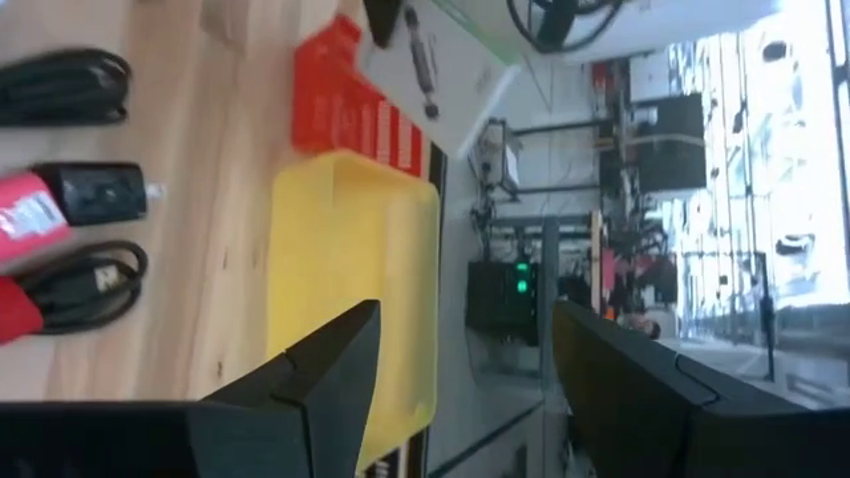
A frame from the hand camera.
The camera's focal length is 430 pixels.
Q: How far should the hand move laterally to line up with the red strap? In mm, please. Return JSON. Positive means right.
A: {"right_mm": -189}
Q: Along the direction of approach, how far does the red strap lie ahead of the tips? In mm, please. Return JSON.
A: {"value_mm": 67}
